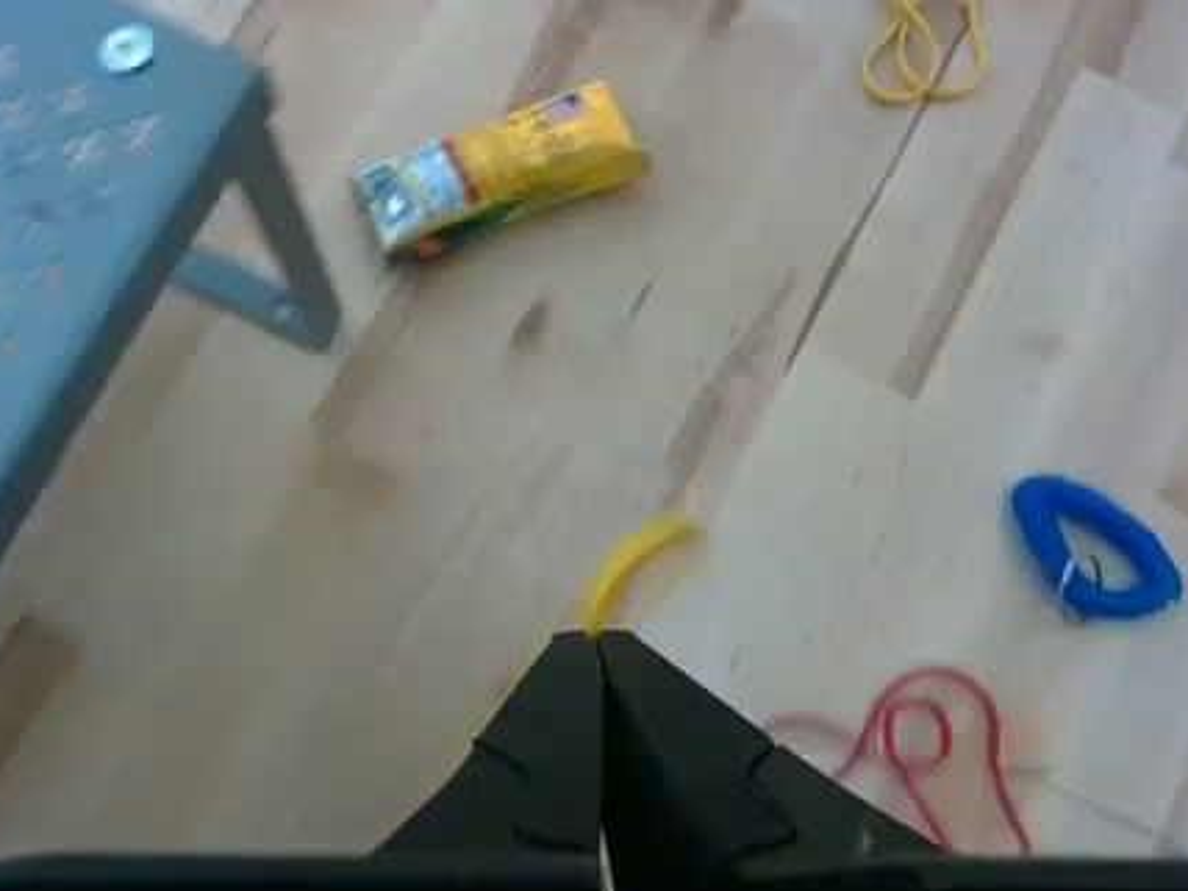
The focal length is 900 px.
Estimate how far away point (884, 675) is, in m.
0.29
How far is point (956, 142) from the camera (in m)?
0.33
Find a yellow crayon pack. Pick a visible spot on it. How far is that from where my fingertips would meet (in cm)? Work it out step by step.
Where the fingertips would meet: at (599, 665), depth ≈ 11.0 cm
Yellow crayon pack: at (559, 151), depth ≈ 29.4 cm
Forward = object depth - fingertip depth = 29.4 - 11.0 = 18.4 cm
Right of the fingertips ≈ 0.4 cm
Down from the fingertips ≈ -13.6 cm
Distance = sqrt(forward^2 + right^2 + down^2) = sqrt(18.4^2 + 0.4^2 + (-13.6)^2) = 22.9 cm
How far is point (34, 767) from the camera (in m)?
0.27
